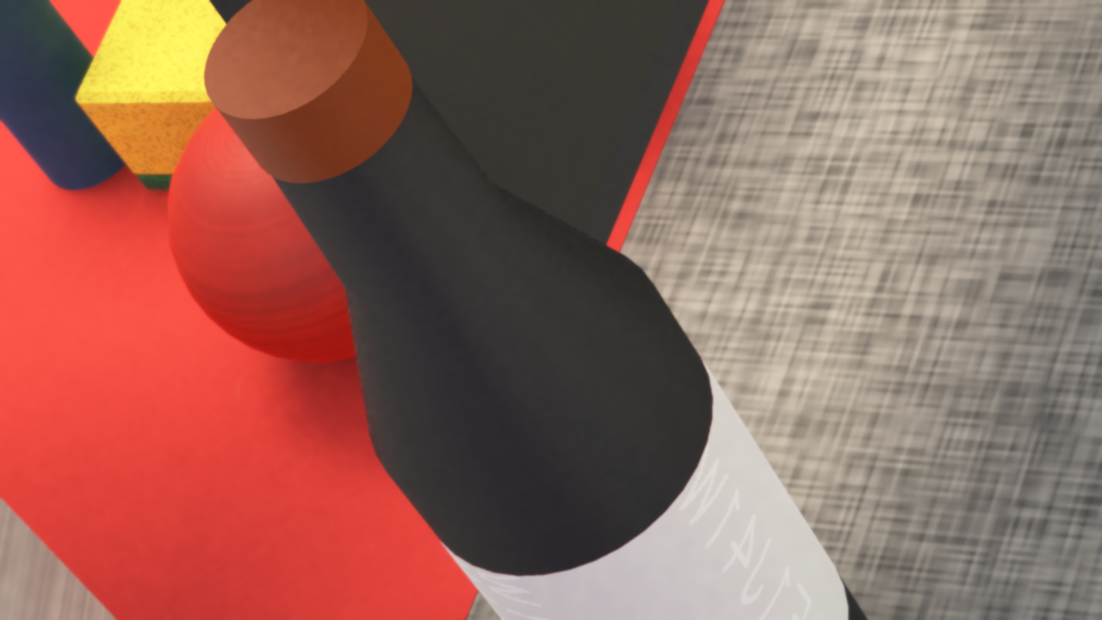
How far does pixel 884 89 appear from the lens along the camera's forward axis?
0.81 m

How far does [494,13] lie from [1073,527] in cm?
17.0

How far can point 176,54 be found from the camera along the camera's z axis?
0.86 metres

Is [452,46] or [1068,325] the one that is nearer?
[452,46]

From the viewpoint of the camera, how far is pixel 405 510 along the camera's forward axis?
0.79m

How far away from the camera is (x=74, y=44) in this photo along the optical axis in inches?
34.84

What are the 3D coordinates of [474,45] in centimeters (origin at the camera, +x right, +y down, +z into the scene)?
(-1.5, -5.2, 65.1)

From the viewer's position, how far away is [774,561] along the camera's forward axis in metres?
0.64

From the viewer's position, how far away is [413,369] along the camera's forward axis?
0.58 m

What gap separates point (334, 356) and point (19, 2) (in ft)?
0.45

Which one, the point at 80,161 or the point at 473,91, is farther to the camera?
the point at 80,161

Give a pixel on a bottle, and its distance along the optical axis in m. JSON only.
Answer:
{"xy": [512, 354], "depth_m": 0.579}

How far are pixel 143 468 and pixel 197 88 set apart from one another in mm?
98

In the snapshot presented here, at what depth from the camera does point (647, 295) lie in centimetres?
60.3

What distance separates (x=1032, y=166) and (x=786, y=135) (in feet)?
0.22

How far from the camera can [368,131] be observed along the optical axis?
21.41 inches

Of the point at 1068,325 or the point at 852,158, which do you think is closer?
the point at 1068,325

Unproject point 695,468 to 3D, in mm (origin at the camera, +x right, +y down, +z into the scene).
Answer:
(26, 29, 610)
